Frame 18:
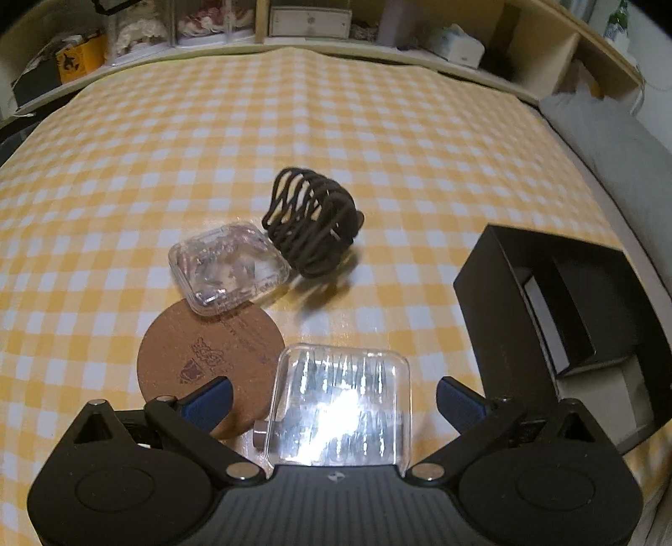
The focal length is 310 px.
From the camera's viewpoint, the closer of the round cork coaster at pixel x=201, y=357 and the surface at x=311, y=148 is the round cork coaster at pixel x=201, y=357.
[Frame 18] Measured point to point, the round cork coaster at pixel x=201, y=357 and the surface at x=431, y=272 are 18.3 cm apart.
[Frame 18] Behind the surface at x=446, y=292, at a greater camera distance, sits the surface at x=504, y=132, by 17.0 cm.
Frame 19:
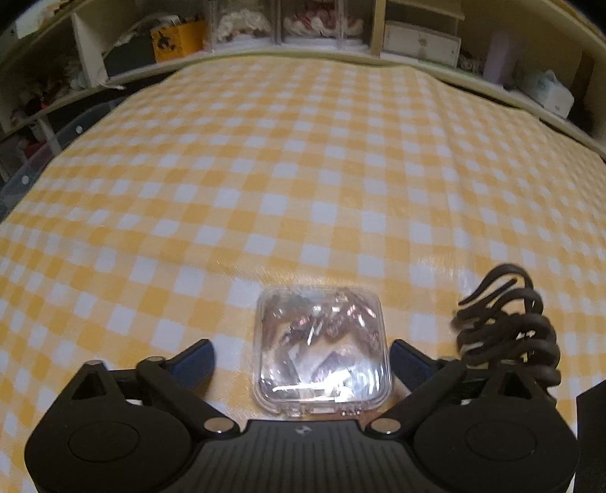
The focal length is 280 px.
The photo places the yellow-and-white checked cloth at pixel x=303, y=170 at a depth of 23.0 cm.
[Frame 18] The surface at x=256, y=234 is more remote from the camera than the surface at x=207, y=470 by 16.5 cm.
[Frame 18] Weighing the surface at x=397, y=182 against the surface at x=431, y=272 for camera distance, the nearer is the surface at x=431, y=272.
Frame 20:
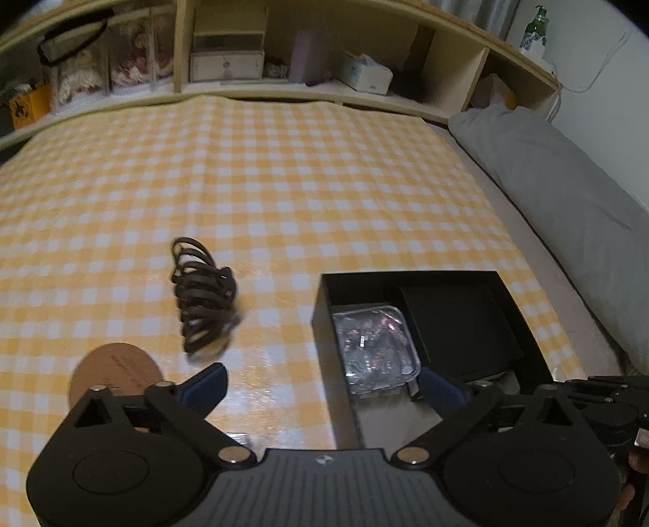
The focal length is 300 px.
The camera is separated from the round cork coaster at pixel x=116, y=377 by 20.4 cm.
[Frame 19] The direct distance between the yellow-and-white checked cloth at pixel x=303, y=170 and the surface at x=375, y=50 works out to 35.5 cm.
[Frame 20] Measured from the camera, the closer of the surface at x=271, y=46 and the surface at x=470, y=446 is the surface at x=470, y=446.
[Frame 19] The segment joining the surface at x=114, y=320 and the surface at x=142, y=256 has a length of 5.1 cm.
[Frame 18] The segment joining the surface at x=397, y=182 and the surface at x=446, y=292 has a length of 13.2 cm.
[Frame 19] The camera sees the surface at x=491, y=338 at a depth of 12.9 cm.
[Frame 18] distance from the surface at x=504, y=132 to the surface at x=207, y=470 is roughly 57.1 cm
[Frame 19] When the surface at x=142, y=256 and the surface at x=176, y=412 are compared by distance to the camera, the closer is the surface at x=176, y=412.
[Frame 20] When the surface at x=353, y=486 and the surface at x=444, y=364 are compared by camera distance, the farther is the surface at x=444, y=364.
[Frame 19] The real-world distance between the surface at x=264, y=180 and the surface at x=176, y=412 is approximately 19.4 cm.
